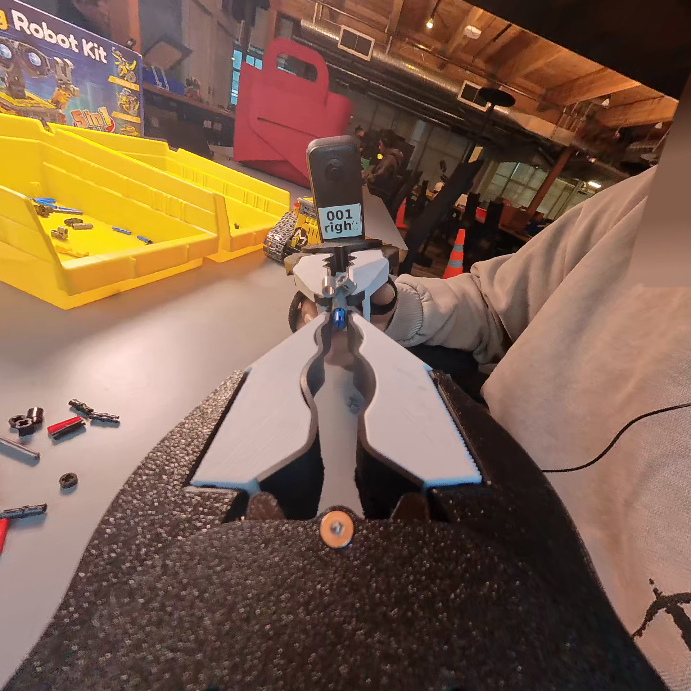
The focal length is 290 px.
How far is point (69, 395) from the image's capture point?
20.7 cm

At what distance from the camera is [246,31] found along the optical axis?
3809 millimetres

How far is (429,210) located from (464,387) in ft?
3.949

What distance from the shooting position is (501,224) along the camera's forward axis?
3506mm

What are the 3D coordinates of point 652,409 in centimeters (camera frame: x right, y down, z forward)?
(18.8, 3.9, 17.7)

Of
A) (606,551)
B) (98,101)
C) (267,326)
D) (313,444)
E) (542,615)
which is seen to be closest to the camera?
(542,615)

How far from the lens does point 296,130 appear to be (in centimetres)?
87.5

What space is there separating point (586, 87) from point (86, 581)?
6.901 meters

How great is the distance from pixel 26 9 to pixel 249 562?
691 mm

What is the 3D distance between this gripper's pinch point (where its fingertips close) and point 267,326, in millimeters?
225

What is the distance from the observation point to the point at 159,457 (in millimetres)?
68

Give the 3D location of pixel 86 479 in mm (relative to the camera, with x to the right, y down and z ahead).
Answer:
(-151, 78, 169)

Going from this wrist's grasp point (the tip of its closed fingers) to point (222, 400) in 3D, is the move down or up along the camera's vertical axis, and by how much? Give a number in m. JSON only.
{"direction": "down", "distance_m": 0.030}

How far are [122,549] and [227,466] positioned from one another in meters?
0.022

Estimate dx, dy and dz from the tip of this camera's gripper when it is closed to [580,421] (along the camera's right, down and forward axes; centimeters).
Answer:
(17.4, 7.1, 6.2)

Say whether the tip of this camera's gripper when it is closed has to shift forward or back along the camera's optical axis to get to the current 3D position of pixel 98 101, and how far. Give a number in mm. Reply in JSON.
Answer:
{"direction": "forward", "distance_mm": 317}

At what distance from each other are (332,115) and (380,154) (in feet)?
12.570

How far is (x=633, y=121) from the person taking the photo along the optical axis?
445.7 centimetres

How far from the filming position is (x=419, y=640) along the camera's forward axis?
0.132ft

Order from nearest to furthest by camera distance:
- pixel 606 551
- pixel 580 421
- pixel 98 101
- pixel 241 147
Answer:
pixel 606 551, pixel 580 421, pixel 98 101, pixel 241 147

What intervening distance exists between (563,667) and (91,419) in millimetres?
257

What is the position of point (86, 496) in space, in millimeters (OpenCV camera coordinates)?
(-145, 85, 162)

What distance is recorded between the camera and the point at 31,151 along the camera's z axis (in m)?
0.402

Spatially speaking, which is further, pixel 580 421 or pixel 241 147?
pixel 241 147

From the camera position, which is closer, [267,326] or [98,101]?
[267,326]

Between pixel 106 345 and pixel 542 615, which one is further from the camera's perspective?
pixel 106 345

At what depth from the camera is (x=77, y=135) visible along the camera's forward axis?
1.443 ft
